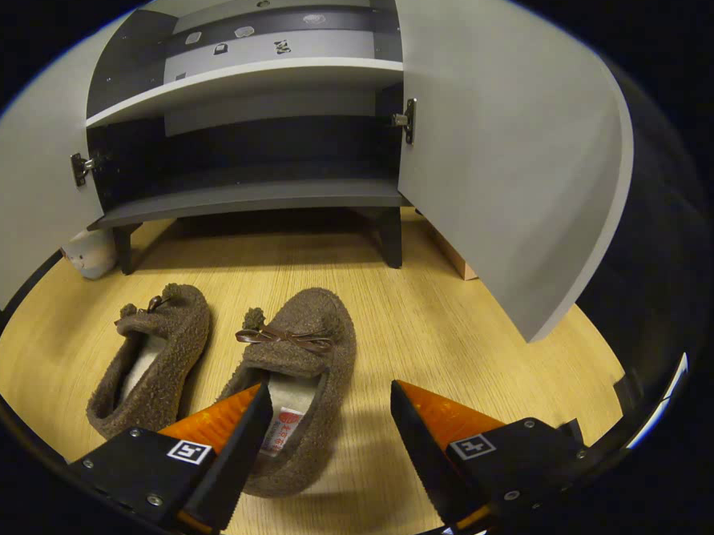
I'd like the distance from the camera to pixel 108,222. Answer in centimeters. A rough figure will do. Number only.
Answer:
23
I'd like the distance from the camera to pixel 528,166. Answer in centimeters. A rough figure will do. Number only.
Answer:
11
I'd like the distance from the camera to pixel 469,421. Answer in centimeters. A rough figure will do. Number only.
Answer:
9
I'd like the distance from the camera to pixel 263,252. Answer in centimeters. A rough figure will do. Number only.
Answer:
40
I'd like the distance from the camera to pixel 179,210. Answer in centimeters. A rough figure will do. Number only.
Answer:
26
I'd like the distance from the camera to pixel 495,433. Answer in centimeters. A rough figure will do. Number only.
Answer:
7
